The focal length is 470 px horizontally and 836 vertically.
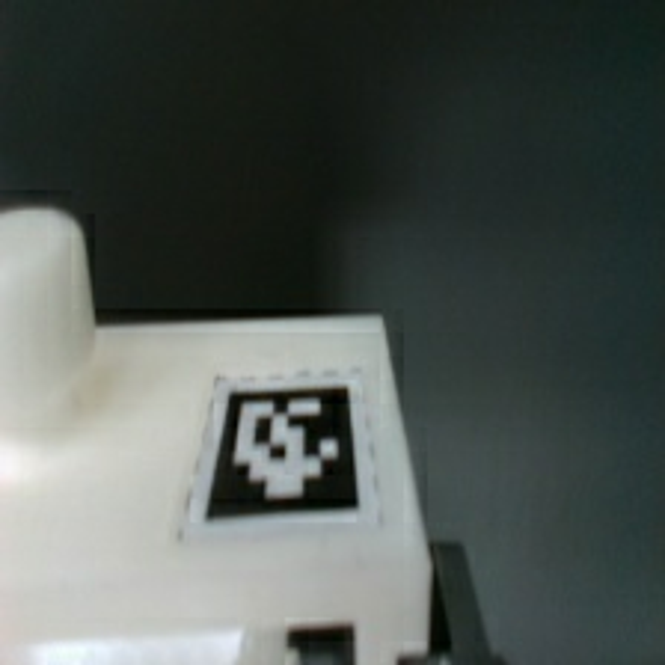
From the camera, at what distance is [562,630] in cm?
14.8

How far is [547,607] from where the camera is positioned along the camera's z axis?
146 millimetres

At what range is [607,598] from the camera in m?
0.145

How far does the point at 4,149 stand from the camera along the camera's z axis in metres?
0.112

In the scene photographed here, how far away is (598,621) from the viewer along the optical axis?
0.147 metres
